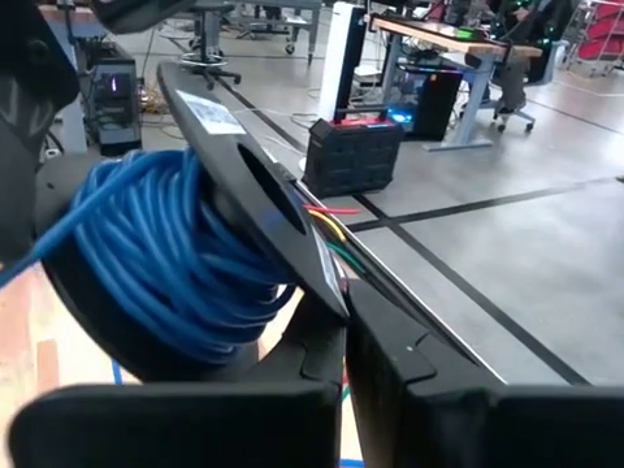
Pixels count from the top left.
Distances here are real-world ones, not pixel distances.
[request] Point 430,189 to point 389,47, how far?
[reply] approx 5.0 ft
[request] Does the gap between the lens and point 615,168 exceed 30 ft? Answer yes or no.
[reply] no
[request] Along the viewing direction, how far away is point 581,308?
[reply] 5.8 ft, roughly.
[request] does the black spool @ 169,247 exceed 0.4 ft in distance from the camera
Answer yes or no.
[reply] no
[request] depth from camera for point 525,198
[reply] Depth: 8.6 ft.
